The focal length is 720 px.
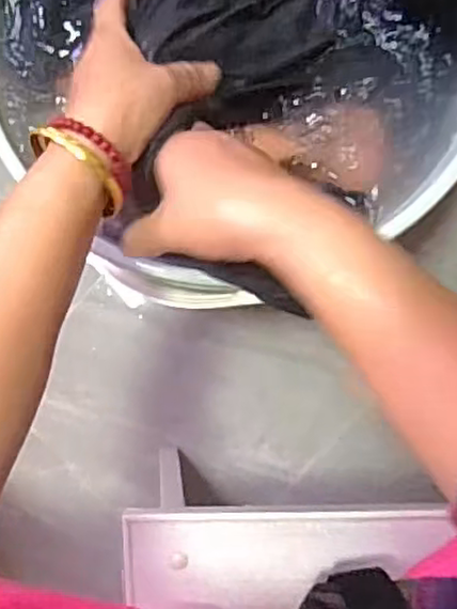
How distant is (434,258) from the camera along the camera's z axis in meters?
0.78

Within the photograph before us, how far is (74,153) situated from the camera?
13.60 inches

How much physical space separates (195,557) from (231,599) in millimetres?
39

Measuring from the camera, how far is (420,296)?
0.32 meters

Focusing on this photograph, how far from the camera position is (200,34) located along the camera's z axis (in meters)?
0.42

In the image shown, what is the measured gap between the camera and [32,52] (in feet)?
1.59

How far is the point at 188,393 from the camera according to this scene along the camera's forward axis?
31.47 inches

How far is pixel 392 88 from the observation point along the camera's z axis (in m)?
0.48

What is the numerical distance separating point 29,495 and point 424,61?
585 mm

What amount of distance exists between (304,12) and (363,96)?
6.8 centimetres

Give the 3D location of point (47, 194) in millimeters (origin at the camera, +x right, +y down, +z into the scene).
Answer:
(-87, -52, 331)

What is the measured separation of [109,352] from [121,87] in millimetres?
441

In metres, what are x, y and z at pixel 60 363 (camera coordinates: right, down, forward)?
(-0.185, 0.064, 0.766)

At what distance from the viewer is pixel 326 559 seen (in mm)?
538

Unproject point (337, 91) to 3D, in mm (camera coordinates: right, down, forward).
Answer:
(69, -141, 483)

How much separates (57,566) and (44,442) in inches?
5.48

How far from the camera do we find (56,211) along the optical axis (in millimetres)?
330

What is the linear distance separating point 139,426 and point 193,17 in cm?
48.6
